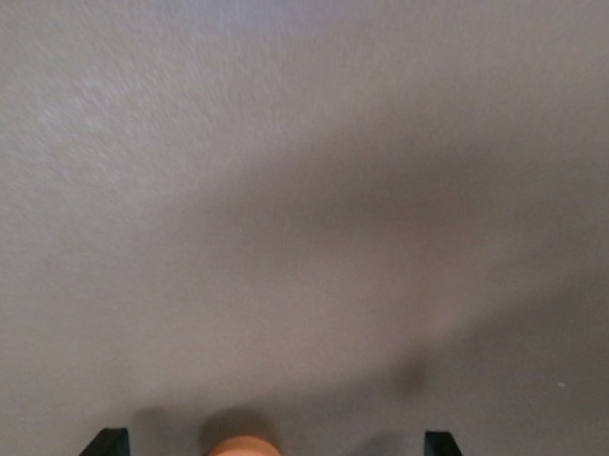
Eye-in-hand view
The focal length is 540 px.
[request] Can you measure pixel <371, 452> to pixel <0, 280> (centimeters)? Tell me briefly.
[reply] Close to 12.0 cm.
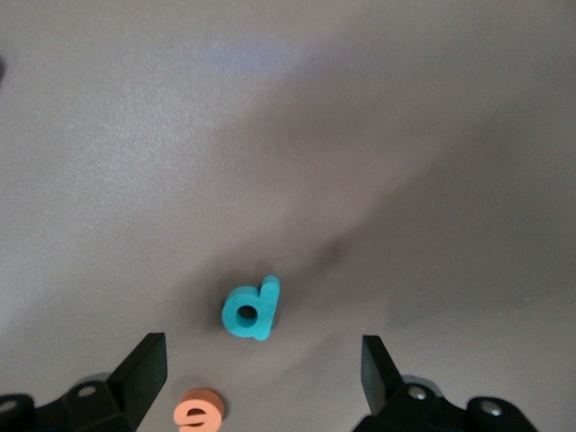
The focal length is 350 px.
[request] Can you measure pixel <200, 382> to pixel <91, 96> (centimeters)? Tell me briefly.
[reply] Close to 15.0 cm.
